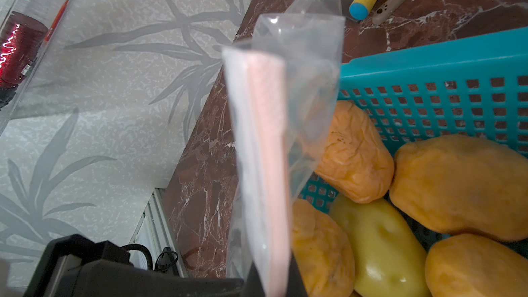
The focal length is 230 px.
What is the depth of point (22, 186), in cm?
50.7
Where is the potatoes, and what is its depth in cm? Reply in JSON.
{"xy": [470, 185], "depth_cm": 14.2}
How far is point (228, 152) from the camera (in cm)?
45.6
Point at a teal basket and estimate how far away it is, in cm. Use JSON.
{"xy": [480, 55], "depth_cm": 12.3}
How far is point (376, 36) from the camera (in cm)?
30.0
